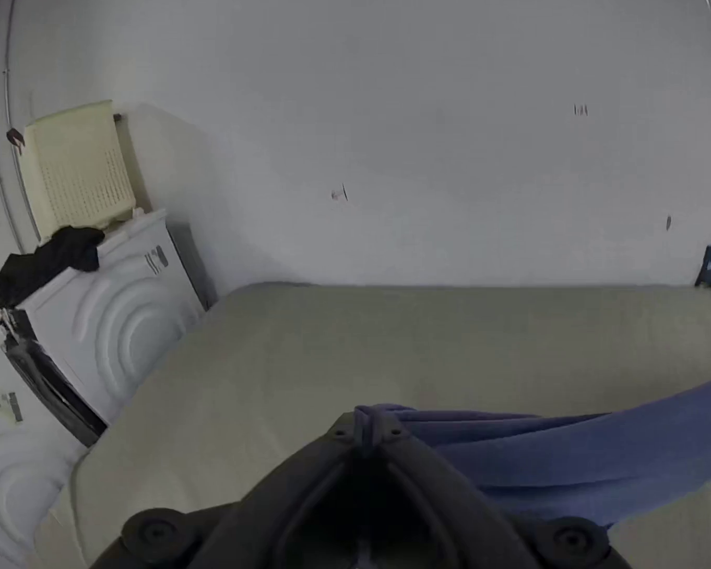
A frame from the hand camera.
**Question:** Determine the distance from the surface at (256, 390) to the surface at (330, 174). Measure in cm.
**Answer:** About 56.9 cm apart.

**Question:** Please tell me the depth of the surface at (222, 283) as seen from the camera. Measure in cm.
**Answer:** Its depth is about 111.3 cm.

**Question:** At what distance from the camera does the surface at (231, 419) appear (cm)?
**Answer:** Roughly 49.9 cm.

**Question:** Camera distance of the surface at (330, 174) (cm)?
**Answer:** I'd say 76.7 cm.

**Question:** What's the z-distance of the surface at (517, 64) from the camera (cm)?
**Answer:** The camera is 48.6 cm from the surface at (517, 64).

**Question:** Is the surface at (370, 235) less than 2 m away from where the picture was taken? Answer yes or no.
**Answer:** Yes.

